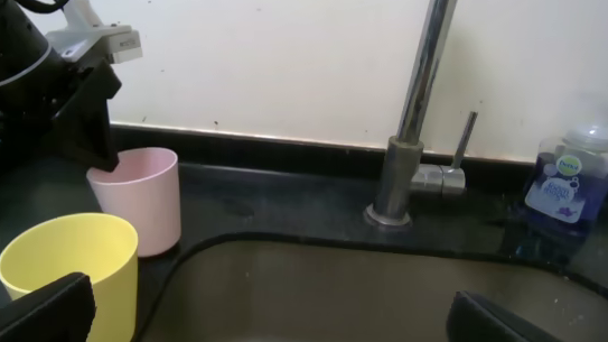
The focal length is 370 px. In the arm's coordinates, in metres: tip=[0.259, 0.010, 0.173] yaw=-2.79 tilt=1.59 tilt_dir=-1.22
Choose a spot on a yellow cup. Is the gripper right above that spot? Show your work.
Yellow cup: pixel (113, 304)
Going straight down, the gripper lands: below the picture
Offset right in the picture ~ -0.092 m
Offset up in the picture ~ 0.086 m
Picture right, in the arm's axes = (cos(yaw), sin(yaw)) = (cos(-2.79), sin(-2.79)) = (-0.939, -0.344)
Picture up, in the arm's axes = (-sin(yaw), cos(yaw)) = (0.344, -0.939)
Move = offset right * picture right + offset up * picture up = -0.092 * (-0.939, -0.344) + 0.086 * (0.344, -0.939) = (0.116, -0.049) m
Goal = tip + move = (0.259, 0.010) + (0.116, -0.049) = (0.375, -0.039) m
Length of the move = sqrt(0.116**2 + (-0.049)**2) = 0.126 m
Lined up (within 0.02 m)? 0.126 >= 0.02, so no
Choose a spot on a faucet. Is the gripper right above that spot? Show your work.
Faucet: pixel (418, 113)
Going straight down, the gripper lands: below the picture
Offset right in the picture ~ 0.146 m
Offset up in the picture ~ 0.290 m
Picture right, in the arm's axes = (cos(yaw), sin(yaw)) = (cos(-2.79), sin(-2.79)) = (-0.939, -0.344)
Picture up, in the arm's axes = (-sin(yaw), cos(yaw)) = (0.344, -0.939)
Move = offset right * picture right + offset up * picture up = 0.146 * (-0.939, -0.344) + 0.290 * (0.344, -0.939) = (-0.037, -0.323) m
Goal = tip + move = (0.259, 0.010) + (-0.037, -0.323) = (0.222, -0.313) m
Length of the move = sqrt((-0.037)**2 + (-0.323)**2) = 0.325 m
Lined up (within 0.02 m)? 0.325 >= 0.02, so no
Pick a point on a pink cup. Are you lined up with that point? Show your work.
Pink cup: pixel (137, 196)
Going straight down, the gripper lands: below the picture
Offset right in the picture ~ -0.108 m
Offset up in the picture ~ 0.179 m
Picture right, in the arm's axes = (cos(yaw), sin(yaw)) = (cos(-2.79), sin(-2.79)) = (-0.939, -0.344)
Picture up, in the arm's axes = (-sin(yaw), cos(yaw)) = (0.344, -0.939)
Move = offset right * picture right + offset up * picture up = -0.108 * (-0.939, -0.344) + 0.179 * (0.344, -0.939) = (0.163, -0.131) m
Goal = tip + move = (0.259, 0.010) + (0.163, -0.131) = (0.422, -0.121) m
Length of the move = sqrt(0.163**2 + (-0.131)**2) = 0.209 m
Lined up (within 0.02 m)? 0.209 >= 0.02, so no
